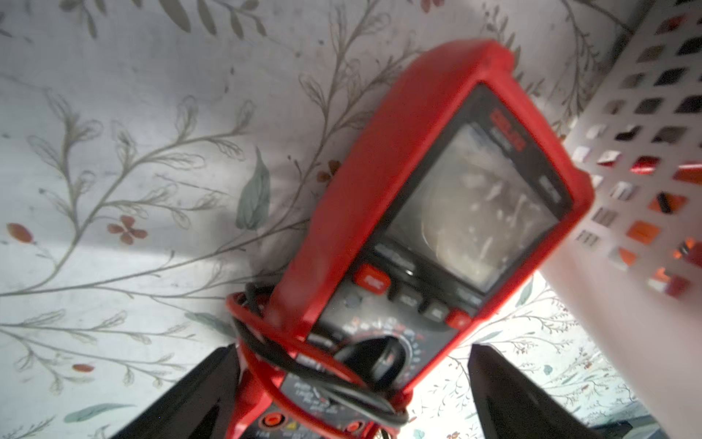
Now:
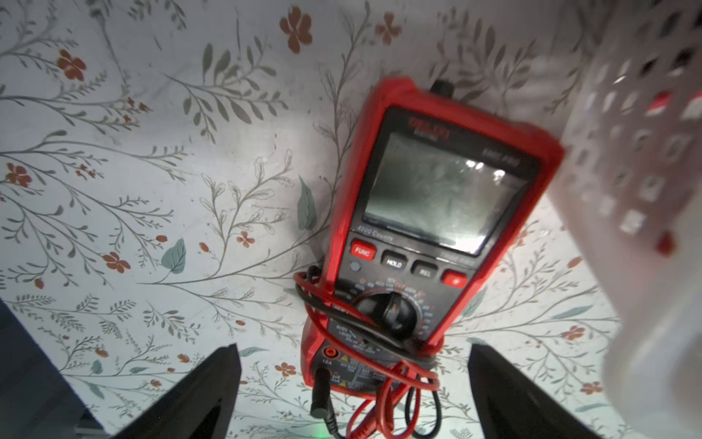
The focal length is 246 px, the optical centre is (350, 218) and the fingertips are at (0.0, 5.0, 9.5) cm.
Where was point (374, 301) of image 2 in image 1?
[357, 346]
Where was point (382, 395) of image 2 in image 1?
out of view
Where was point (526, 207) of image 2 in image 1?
[548, 248]
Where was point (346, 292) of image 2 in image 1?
[325, 336]
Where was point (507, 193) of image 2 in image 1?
[535, 230]
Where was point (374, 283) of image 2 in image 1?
[370, 325]
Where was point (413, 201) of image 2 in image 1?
[451, 222]
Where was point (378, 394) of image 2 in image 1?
out of view
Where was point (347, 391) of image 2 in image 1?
out of view
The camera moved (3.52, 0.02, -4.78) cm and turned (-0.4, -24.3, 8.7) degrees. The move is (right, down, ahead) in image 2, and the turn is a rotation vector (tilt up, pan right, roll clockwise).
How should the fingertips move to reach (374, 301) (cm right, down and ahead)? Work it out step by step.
Match in image 1: (357, 346)
Lens distortion: small
With the camera's turn undone = (357, 346) rotated by (0.4, 24.3, -8.7) degrees = (492, 349)
Parallax in x = 492 - 374 = 118 px
Pixels from centre = 492 - 350 = 142 px
Depth = (focal length * move right - pixels from centre * move ahead) / parallax = (246 * 3.52 - 142 * (-4.78)) / 118 = (865.92 - (-678.76)) / 118 = 1544.68 / 118 = 13.1 cm
Right of the camera ≈ 1.3 cm
Down from the camera ≈ 4.1 cm
Offset = (right, down, depth) - fingertips = (1.3, 4.1, 13.1) - (0.0, 5.0, 9.5) = (1.3, -0.9, 3.6) cm
Between the fingers? no
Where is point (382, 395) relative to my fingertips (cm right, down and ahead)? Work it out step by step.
Match in image 1: out of view, so can't triangulate
Depth ≈ 13.6 cm
Right of the camera ≈ 1.8 cm
Down from the camera ≈ 9.1 cm
Offset = (right, down, depth) - fingertips = (1.8, 9.1, 13.6) - (0.0, 5.0, 9.5) = (1.8, 4.1, 4.1) cm
Between the fingers? no
